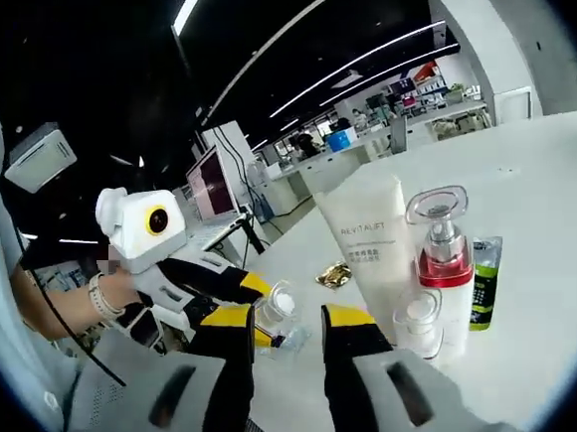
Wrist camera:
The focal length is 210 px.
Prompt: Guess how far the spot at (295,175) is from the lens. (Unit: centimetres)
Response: Approximately 397.9 cm.

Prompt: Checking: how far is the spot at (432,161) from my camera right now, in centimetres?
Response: The spot at (432,161) sits about 61.2 cm away.

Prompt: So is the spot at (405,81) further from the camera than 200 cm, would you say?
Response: yes

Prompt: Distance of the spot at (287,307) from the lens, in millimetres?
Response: About 125 mm.

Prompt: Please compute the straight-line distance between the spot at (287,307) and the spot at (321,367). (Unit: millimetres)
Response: Roughly 147 mm in a straight line.

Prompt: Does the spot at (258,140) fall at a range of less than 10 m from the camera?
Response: yes

